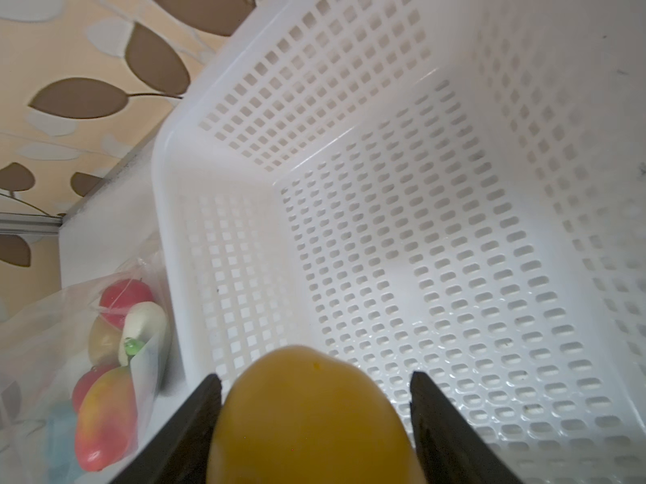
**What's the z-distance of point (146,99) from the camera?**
388 millimetres

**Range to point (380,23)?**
169 millimetres

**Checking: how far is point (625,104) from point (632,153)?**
18 millimetres

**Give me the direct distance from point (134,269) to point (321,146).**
370 millimetres

